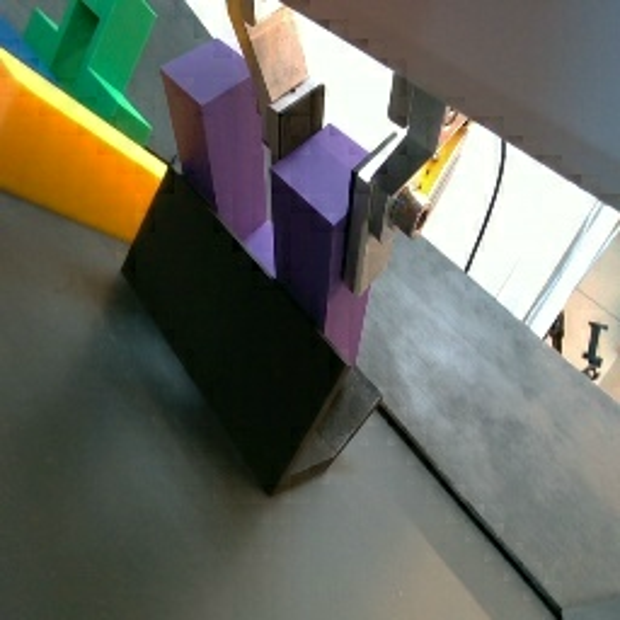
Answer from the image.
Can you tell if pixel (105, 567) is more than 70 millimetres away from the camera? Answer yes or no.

yes

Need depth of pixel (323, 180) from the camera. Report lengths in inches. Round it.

5 inches

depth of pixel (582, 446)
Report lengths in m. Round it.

0.36 metres

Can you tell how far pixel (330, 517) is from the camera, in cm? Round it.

16 centimetres

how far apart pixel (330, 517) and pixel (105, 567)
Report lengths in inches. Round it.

4 inches

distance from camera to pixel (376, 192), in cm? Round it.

11 centimetres

